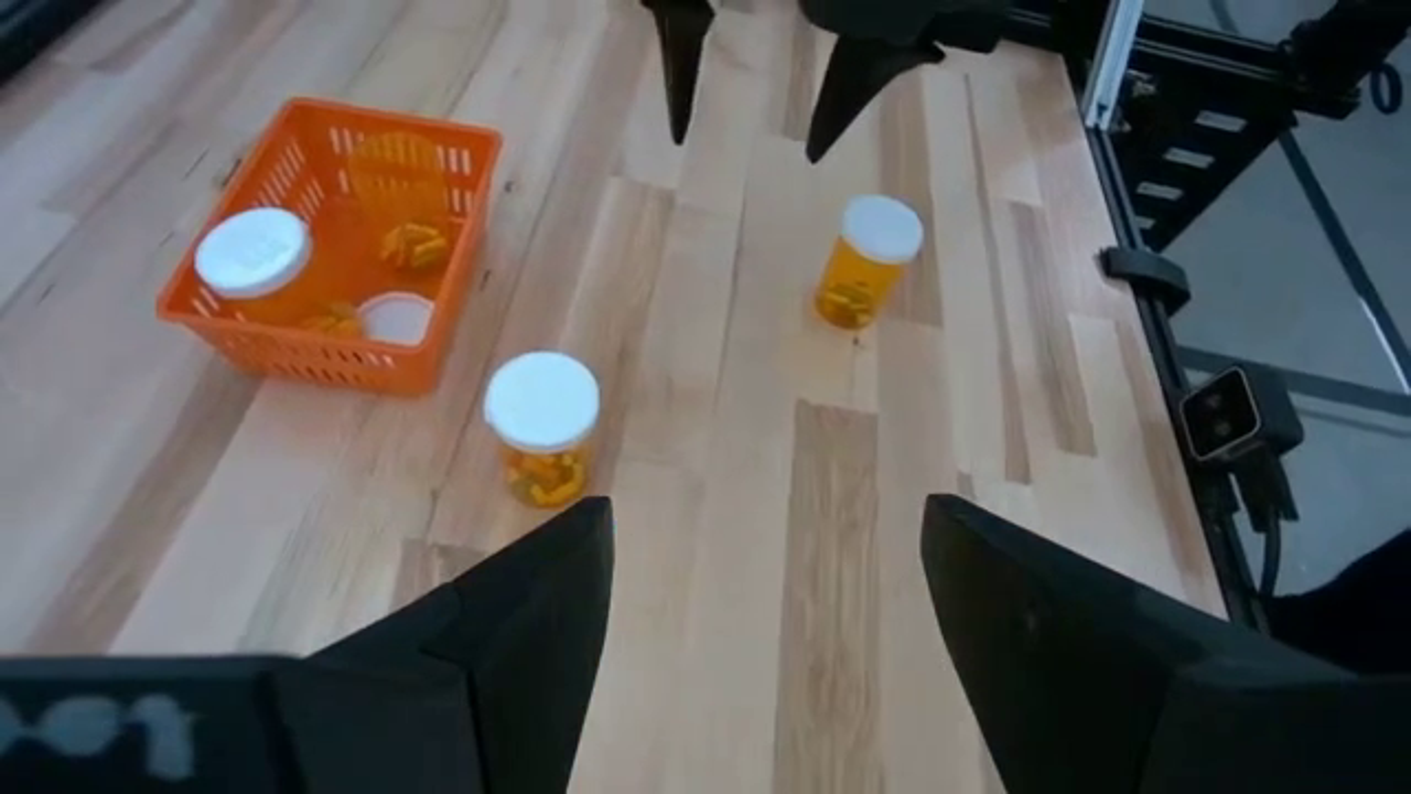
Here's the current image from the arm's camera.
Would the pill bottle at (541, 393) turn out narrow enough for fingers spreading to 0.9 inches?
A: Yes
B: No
B
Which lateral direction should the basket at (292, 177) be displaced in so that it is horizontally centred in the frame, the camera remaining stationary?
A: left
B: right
B
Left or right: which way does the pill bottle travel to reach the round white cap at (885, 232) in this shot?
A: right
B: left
A
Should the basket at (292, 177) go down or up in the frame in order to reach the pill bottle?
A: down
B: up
A
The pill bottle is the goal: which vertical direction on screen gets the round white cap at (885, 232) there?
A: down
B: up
A
